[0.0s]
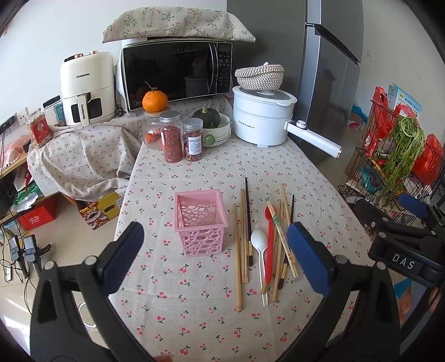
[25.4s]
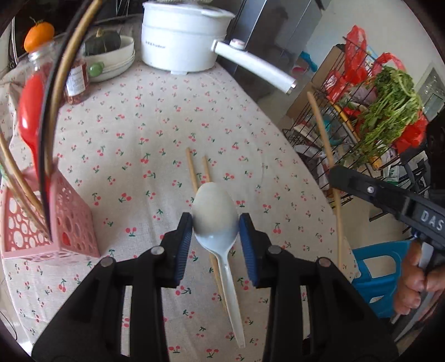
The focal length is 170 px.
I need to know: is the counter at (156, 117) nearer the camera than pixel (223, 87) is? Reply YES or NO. YES.
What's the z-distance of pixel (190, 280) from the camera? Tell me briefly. Maybe 166 mm.
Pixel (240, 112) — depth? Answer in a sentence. I'd say 349 mm.
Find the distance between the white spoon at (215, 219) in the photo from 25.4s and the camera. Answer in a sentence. The depth is 115 mm.
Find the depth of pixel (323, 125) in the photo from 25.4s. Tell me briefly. 124 mm from the camera.
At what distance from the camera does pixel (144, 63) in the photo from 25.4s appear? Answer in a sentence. The camera is 360 mm from pixel (144, 63) in the photo from 25.4s.
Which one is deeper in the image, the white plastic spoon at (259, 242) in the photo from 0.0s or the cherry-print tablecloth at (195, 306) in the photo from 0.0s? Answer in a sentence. It's the white plastic spoon.
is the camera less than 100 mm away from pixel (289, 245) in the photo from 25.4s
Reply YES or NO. NO.
